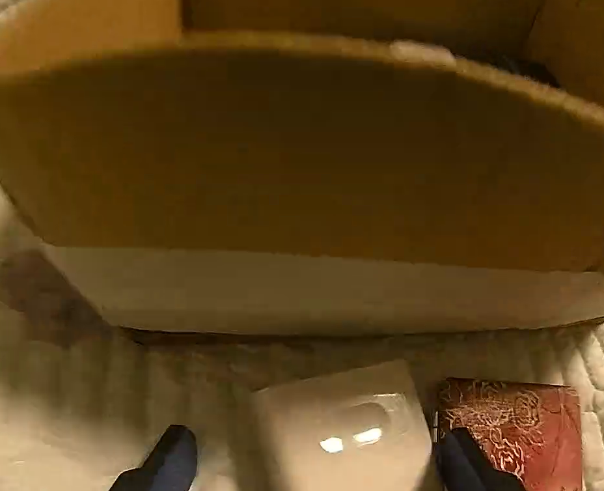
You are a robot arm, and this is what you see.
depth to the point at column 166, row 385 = 4.8 inches
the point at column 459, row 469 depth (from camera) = 3.4 inches
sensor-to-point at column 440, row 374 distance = 5.2 inches
